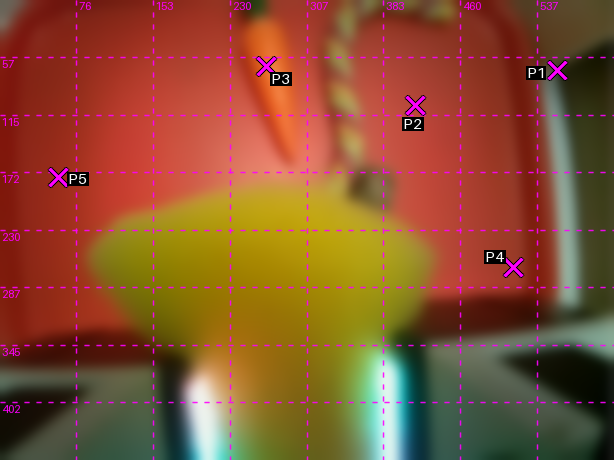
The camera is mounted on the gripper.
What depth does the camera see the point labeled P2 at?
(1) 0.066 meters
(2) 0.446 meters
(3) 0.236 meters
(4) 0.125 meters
3
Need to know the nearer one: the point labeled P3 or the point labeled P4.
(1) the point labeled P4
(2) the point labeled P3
2
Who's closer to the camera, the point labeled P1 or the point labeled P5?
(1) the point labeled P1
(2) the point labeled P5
2
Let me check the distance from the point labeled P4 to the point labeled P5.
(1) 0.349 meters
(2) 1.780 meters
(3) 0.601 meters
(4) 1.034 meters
1
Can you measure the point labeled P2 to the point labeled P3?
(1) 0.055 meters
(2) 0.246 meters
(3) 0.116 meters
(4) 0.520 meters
3
